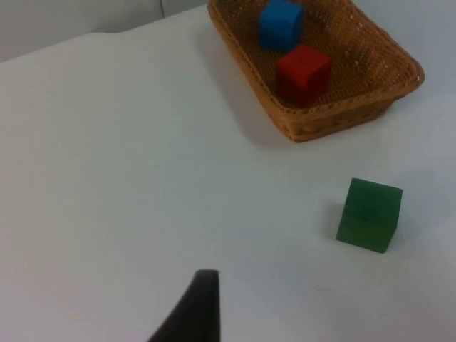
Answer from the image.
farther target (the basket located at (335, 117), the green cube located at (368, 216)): the basket
